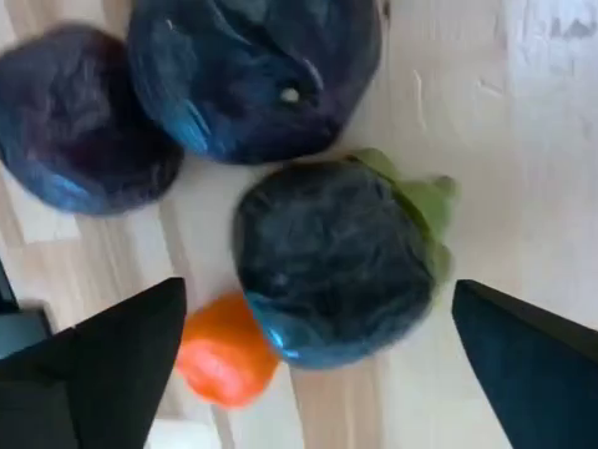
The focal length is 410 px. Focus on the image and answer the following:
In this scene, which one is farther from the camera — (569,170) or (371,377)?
(371,377)

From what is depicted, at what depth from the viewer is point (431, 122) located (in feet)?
0.437

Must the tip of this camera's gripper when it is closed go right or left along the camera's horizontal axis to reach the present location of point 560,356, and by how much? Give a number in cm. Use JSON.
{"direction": "right", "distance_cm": 4.0}

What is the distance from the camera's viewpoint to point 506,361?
0.285 ft

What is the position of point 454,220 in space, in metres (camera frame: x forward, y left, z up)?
(0.141, -0.053, 0.001)

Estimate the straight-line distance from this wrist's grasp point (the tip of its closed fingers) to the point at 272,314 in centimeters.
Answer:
1.5

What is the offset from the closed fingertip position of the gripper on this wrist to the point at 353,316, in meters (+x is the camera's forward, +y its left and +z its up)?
(0.000, -0.008, -0.005)

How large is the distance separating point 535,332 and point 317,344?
2.08 inches

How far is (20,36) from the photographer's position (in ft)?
0.519

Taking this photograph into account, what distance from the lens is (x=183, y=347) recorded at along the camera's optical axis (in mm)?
144

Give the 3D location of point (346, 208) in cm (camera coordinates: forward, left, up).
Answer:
(11.0, -1.3, 0.4)

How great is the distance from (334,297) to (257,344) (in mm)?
43

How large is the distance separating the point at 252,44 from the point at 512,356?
0.281ft

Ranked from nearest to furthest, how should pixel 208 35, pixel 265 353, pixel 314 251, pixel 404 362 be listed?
1. pixel 208 35
2. pixel 314 251
3. pixel 265 353
4. pixel 404 362

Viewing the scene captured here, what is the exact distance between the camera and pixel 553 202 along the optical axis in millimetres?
132

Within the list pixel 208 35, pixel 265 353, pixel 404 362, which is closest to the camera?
pixel 208 35

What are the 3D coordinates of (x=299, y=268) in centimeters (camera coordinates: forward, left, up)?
(10.9, 0.0, -1.2)

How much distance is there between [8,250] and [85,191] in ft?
0.365

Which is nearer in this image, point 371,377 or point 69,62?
point 69,62

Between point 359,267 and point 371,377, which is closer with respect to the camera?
point 359,267

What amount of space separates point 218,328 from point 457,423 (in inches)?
4.10

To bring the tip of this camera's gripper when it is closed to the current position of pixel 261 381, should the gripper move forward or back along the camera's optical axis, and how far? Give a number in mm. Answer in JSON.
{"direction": "forward", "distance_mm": 31}

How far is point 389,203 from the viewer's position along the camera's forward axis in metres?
0.113

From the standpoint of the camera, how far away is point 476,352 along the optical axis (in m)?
0.098

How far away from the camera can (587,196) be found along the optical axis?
0.129m

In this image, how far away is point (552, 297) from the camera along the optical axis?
0.461 feet

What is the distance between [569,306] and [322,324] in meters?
0.091
